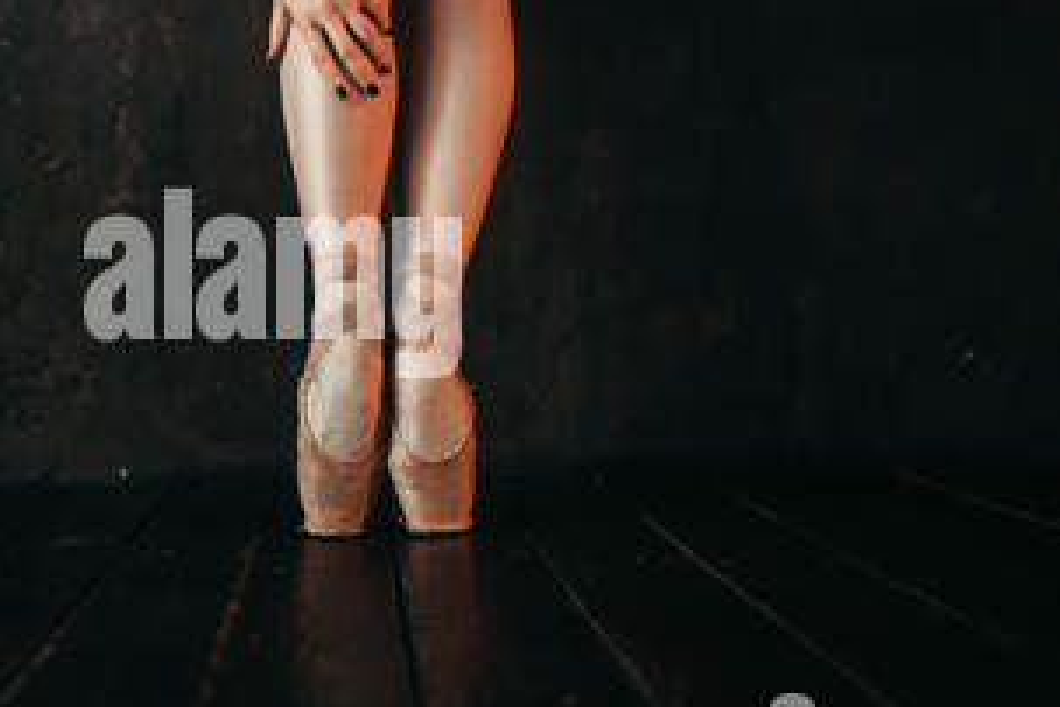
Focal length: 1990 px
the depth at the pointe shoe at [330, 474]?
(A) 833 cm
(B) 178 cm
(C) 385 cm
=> B
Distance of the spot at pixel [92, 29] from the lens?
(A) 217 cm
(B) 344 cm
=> A
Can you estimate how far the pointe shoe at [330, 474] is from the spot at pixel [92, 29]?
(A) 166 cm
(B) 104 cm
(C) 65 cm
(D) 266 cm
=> C
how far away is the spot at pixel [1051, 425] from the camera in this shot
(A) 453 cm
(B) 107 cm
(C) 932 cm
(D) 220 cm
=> D
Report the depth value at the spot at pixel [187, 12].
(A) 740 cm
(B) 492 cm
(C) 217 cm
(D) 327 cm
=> C
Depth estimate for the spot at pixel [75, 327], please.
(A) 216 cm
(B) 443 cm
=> A
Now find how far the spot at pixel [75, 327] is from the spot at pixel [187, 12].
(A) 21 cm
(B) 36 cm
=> B
